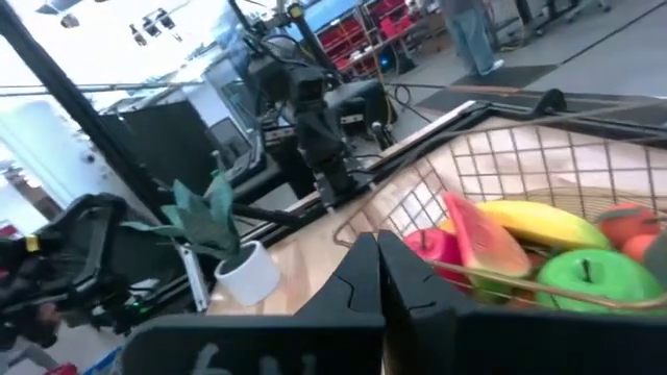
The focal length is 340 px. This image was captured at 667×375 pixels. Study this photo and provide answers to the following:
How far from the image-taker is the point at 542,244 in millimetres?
320

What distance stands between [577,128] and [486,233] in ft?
1.166

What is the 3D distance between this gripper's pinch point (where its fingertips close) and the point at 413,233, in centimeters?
30.5

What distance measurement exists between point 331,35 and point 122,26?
2.715 m

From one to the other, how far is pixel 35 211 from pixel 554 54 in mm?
5910

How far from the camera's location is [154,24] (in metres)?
4.275

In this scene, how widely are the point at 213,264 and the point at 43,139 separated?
4.407 m

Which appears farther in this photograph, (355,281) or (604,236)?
(604,236)

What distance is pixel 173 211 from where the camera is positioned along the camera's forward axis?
62.5 cm

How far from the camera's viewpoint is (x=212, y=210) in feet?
2.019

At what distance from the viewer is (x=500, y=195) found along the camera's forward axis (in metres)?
0.501

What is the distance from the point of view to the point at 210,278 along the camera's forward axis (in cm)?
78.7

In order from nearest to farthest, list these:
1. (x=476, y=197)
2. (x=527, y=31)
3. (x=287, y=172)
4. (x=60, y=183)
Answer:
(x=476, y=197) < (x=287, y=172) < (x=60, y=183) < (x=527, y=31)

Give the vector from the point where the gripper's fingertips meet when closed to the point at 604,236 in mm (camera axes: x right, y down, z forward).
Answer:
(228, 24, 189)

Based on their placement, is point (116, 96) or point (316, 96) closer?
point (316, 96)

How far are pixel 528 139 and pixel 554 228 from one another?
34.1cm

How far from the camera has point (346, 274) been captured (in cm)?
7.5

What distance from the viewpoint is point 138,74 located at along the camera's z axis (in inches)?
172.10

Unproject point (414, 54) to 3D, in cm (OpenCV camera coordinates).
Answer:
(120.2, -215.0, 534.2)

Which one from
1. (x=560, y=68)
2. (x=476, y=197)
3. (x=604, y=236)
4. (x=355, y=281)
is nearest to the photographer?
(x=355, y=281)

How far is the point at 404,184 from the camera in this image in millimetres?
711

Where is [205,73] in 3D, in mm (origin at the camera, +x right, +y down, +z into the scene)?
(-1824, -1601, 4610)

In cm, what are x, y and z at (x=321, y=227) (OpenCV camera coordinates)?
(-3.8, 8.4, 75.5)

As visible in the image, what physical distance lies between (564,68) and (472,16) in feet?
5.156

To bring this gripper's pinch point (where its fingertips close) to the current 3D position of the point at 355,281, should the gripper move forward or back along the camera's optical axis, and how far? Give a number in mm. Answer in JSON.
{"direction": "back", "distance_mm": 38}

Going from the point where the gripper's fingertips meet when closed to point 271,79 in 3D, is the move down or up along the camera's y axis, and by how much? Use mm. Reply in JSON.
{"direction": "up", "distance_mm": 204}

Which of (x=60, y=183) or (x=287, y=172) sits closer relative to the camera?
(x=287, y=172)
